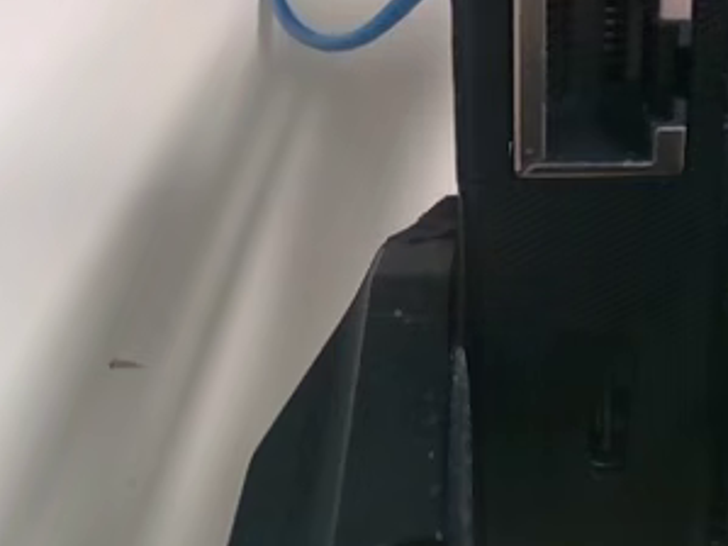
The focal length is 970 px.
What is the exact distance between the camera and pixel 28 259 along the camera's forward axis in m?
0.22

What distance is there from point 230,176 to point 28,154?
50 mm

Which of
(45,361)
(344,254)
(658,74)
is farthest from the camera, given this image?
(344,254)

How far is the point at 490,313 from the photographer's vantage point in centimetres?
7.7

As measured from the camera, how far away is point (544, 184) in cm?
7.5

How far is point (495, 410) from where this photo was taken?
0.08 metres

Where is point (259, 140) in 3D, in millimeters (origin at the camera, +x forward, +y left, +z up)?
(278, 29, 38)

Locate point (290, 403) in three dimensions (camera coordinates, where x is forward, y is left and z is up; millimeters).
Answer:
(70, 5, -9)

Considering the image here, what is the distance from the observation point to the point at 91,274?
22.5cm

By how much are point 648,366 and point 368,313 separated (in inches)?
0.88

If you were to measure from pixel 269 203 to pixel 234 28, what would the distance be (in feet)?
0.27

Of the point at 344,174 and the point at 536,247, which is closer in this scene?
the point at 536,247

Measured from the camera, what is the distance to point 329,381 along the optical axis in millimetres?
71

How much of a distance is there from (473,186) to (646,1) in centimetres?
2.0

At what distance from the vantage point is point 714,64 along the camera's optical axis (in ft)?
0.23

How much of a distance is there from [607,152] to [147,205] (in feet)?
0.61

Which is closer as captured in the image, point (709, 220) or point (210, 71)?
point (709, 220)

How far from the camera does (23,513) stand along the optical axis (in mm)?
184

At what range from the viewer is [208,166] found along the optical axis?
262mm

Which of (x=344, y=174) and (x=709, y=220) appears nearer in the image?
(x=709, y=220)

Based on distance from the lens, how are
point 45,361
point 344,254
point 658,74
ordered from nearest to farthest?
point 658,74, point 45,361, point 344,254

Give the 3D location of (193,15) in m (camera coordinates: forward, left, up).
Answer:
(0.310, 0.054, 0.083)

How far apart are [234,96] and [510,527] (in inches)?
8.81
